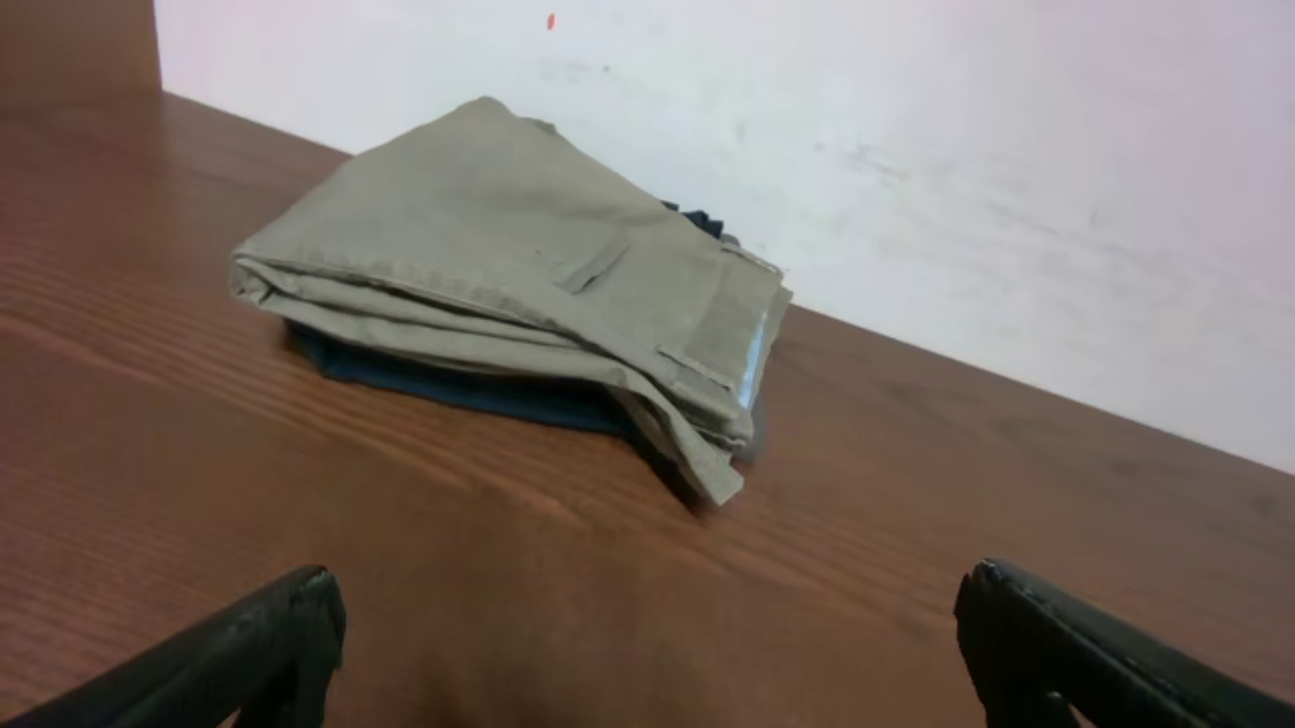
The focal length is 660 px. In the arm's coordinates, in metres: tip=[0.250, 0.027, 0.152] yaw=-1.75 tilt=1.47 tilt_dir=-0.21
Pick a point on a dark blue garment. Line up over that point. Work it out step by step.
Dark blue garment: pixel (468, 385)
Where the gripper would land: below the picture
Offset right in the picture: about -0.060 m
Offset up in the picture: about 0.242 m
Picture right, in the arm's axes = (cos(yaw), sin(yaw)) = (cos(-1.75), sin(-1.75)) = (-0.178, -0.984)
Picture up, in the arm's axes = (-sin(yaw), cos(yaw)) = (0.984, -0.178)
Move = offset right * picture right + offset up * picture up = -0.060 * (-0.178, -0.984) + 0.242 * (0.984, -0.178) = (0.249, 0.016) m
Goal = tip + move = (0.250, 0.027) + (0.249, 0.016) = (0.499, 0.043) m
Length of the move = sqrt(0.249^2 + 0.016^2) = 0.250 m
Lined up to begin with (within 0.02 m)? 0.250 >= 0.02, so no
